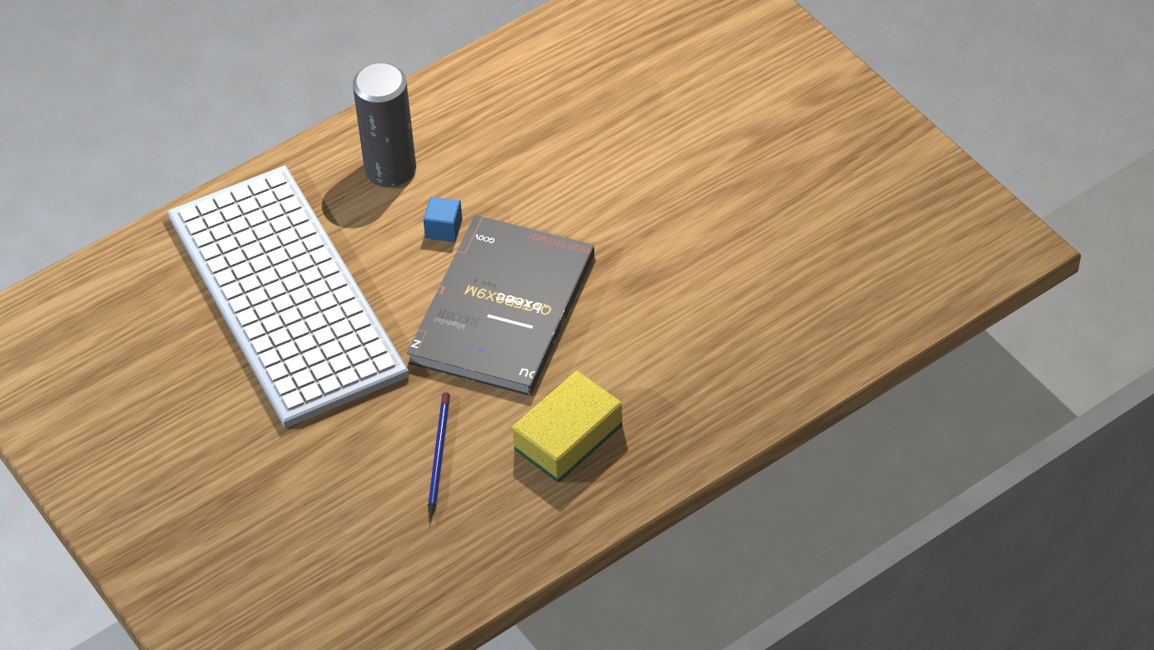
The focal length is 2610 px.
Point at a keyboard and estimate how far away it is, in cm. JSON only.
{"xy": [287, 296], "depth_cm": 255.8}
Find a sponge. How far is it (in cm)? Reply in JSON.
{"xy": [567, 426], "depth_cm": 242.6}
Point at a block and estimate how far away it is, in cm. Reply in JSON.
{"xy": [443, 219], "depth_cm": 259.6}
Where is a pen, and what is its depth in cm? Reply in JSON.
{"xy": [438, 454], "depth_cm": 244.6}
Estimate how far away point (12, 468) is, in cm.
246.7
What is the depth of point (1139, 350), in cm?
338.7
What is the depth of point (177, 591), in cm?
236.9
